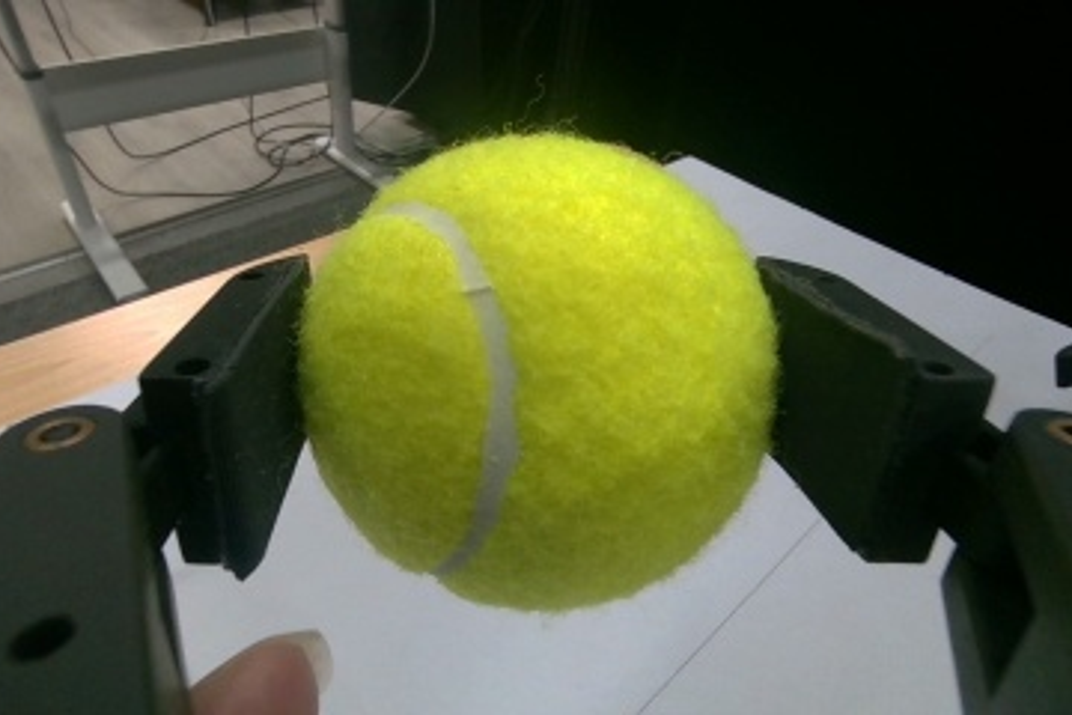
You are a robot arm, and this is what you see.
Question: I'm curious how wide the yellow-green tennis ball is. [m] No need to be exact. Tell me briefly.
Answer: Probably around 0.07 metres.

